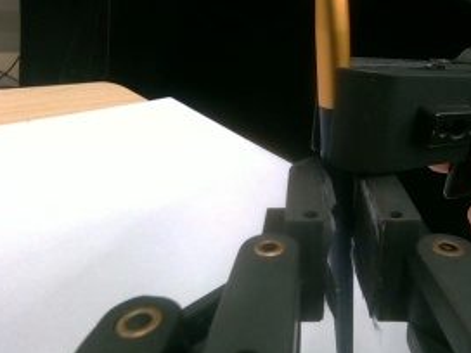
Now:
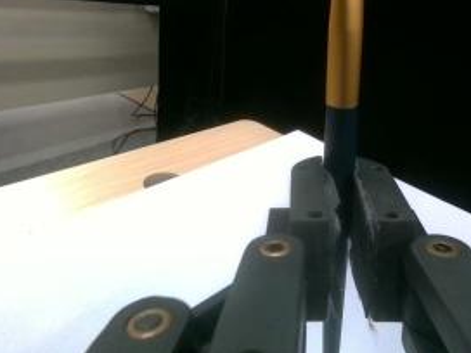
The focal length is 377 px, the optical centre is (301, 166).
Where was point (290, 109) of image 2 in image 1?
[184, 90]
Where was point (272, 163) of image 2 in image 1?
[125, 128]
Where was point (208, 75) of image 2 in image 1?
[90, 44]
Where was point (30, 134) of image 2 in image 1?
out of view
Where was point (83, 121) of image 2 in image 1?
out of view
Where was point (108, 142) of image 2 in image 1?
out of view
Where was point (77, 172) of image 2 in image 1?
out of view
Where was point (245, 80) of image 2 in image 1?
[134, 54]
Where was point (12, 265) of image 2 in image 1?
out of view
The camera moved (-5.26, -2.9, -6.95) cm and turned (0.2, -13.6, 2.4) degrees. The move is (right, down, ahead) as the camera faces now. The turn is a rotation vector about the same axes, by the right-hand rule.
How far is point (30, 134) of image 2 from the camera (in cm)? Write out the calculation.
In image 1: out of view, so can't triangulate
Depth ≈ 154.7 cm
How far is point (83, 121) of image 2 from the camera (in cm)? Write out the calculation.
In image 1: out of view, so can't triangulate
Depth ≈ 178.0 cm
